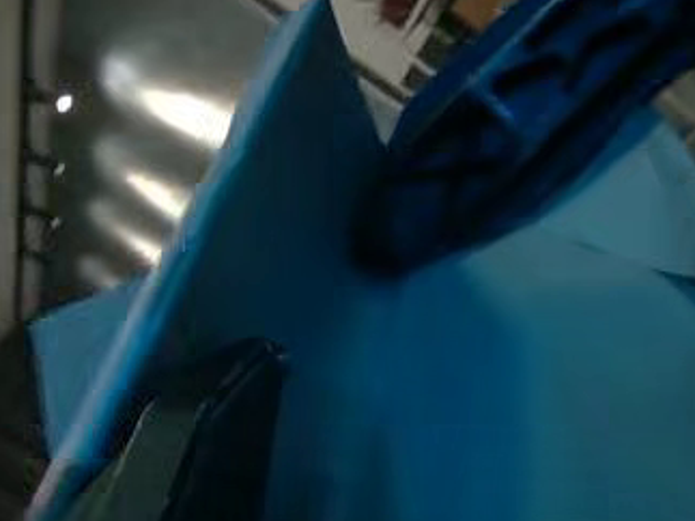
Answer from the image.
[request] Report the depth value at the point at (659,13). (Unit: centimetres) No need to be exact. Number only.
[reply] 13
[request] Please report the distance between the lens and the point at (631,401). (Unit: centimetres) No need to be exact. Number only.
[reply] 12
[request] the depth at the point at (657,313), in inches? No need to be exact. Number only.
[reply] 5
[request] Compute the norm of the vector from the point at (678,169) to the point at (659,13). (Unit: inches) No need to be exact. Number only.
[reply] 1
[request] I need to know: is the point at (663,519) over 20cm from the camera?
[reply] No.
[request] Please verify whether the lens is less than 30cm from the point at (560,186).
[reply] Yes.
